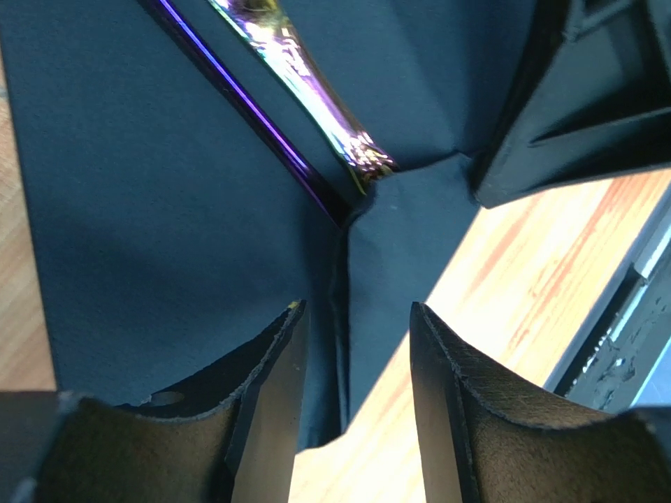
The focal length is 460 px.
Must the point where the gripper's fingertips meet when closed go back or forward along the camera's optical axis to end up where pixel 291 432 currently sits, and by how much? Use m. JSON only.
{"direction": "back", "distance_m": 0.035}

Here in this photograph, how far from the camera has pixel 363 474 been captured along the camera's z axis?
8.61 inches

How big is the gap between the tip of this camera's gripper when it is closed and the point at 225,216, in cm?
5.3

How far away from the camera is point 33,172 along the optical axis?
0.115 metres

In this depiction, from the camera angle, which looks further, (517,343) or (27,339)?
(517,343)

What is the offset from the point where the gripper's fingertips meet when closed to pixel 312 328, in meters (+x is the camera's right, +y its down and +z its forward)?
(-0.016, 0.009, 0.027)

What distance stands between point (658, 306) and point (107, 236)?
41.8 cm

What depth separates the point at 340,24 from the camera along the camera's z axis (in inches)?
5.76

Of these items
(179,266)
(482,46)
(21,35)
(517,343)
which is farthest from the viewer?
(517,343)

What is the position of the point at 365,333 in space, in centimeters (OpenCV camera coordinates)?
(1.3, 3.5, 19.0)

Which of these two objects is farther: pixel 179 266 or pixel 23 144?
pixel 179 266

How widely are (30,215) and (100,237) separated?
17mm

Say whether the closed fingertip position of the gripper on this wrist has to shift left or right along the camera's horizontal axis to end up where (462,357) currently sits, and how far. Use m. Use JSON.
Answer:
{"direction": "right", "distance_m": 0.019}

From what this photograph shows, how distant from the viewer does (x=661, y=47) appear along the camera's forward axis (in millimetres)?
124

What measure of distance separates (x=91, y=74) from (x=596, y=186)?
0.264 metres

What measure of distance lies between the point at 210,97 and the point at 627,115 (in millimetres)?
135

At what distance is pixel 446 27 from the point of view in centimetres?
16.9

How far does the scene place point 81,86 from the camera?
11.5 centimetres

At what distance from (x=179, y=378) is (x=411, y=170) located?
113mm

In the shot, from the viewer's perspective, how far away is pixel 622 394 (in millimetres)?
374

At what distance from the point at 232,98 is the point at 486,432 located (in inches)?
4.50

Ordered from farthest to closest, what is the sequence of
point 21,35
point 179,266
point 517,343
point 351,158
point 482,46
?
point 517,343, point 482,46, point 351,158, point 179,266, point 21,35

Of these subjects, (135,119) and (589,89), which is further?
(589,89)

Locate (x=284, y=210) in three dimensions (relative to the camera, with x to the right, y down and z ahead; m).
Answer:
(-0.017, -0.014, 0.155)

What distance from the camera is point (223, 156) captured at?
13.8cm

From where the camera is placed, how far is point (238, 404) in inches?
2.81

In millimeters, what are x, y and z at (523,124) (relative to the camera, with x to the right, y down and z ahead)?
(69, -47, 163)
